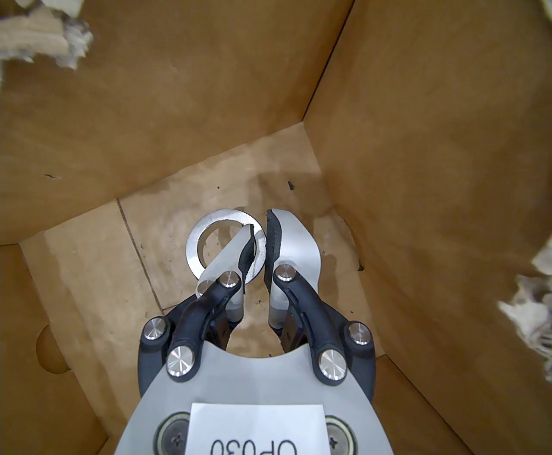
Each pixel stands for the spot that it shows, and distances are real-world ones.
Between the spot at pixel 147,265 and the spot at pixel 245,195, the distance is 35 centimetres.
Between the spot at pixel 141,197 and the spot at pixel 139,200, the distance is 1 centimetre.
Between the spot at pixel 141,192 and the spot at pixel 247,180, the distance is 30 centimetres.
From the viewpoint of this photo, the spot at pixel 344,295 is 60 centimetres away.
